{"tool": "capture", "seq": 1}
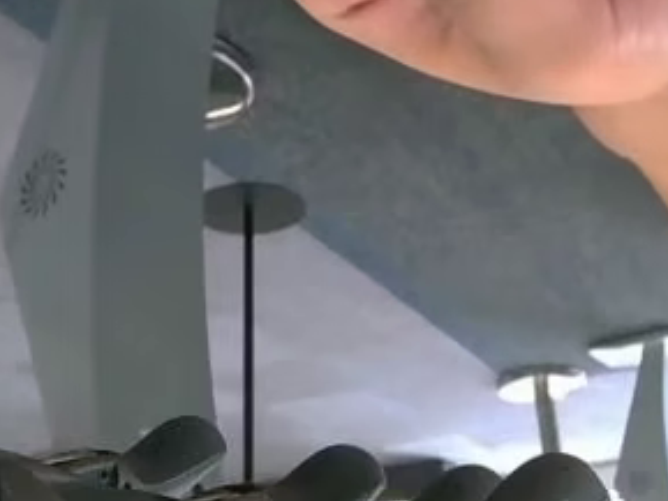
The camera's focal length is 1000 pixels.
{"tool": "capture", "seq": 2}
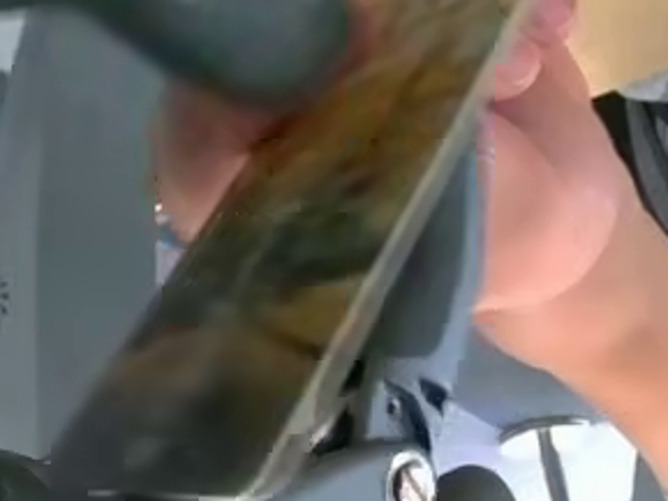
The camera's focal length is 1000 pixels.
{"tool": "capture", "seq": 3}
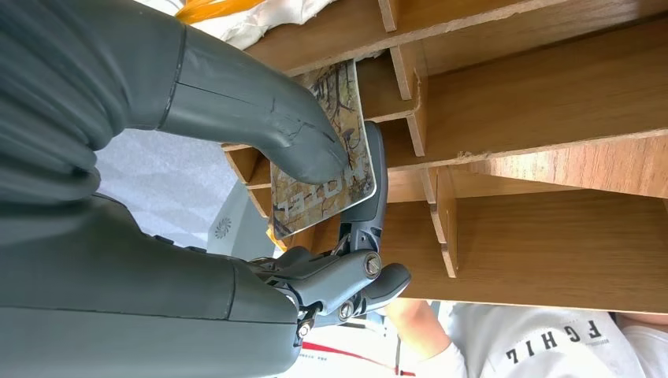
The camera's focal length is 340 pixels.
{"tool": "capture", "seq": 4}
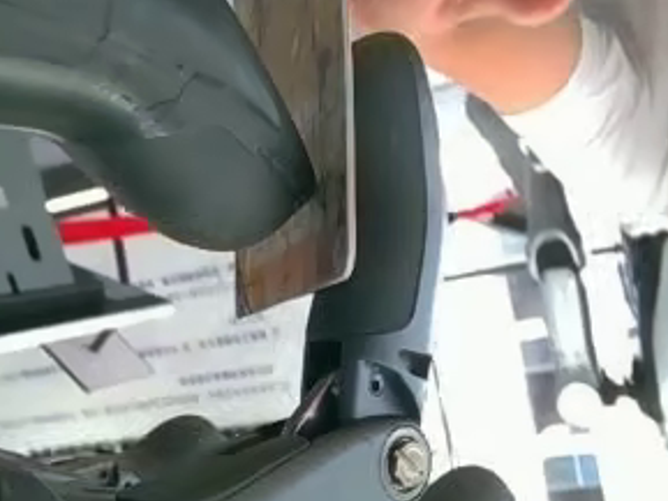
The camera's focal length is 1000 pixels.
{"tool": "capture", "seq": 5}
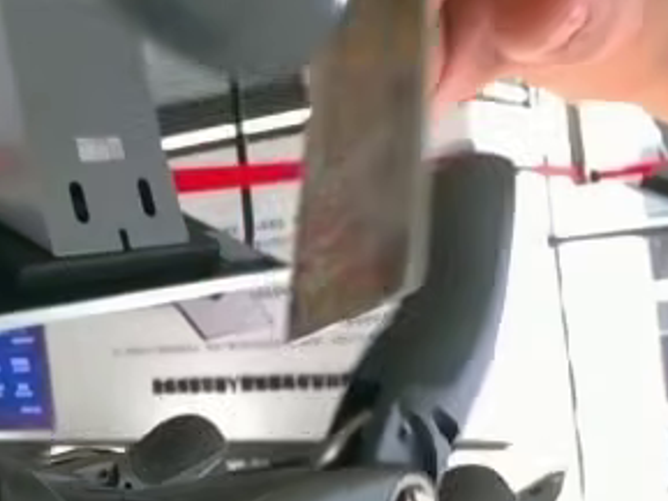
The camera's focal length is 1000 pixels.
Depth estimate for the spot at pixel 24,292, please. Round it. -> It's 1.0 metres away.
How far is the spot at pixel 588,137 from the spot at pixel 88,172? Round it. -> It comes to 3.0 metres.
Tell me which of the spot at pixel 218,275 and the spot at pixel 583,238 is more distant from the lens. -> the spot at pixel 583,238
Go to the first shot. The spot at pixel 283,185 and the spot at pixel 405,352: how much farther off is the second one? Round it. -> The spot at pixel 405,352 is farther by 1.2 metres.
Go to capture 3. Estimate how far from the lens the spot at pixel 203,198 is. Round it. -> Depth: 2.6 metres.
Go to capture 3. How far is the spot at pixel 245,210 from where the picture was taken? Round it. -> Depth: 1.4 metres.
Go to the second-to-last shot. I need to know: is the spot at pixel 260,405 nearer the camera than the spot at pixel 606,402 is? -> No.
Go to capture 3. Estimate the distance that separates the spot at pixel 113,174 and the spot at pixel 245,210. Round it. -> Best guess: 1.6 metres.
